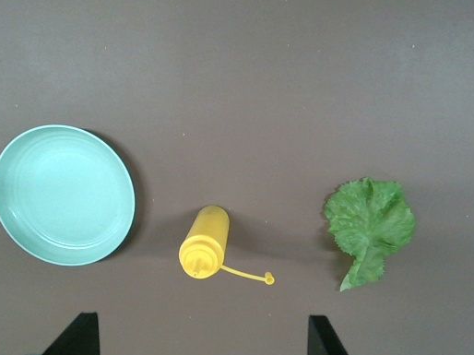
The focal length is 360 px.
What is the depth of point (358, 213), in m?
0.487
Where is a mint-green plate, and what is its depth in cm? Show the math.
Pixel: (63, 187)
Edges: (63, 125), (63, 265)
Span in the image = 265 - 125 = 140 px
True span ≈ 19.6 cm
Distance = focal length × true span / span in the image = 360 × 19.6 / 140 = 50.4 cm
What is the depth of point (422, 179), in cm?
48.6
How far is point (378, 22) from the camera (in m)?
0.444
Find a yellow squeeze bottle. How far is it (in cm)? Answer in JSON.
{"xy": [202, 252], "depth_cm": 36.3}
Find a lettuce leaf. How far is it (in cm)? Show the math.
Pixel: (370, 217)
Edges: (361, 179), (381, 274)
Span in the image = √((381 - 361)² + (274 - 179)²) = 97 px
True span ≈ 14.0 cm
Distance = focal length × true span / span in the image = 360 × 14.0 / 97 = 52.0 cm
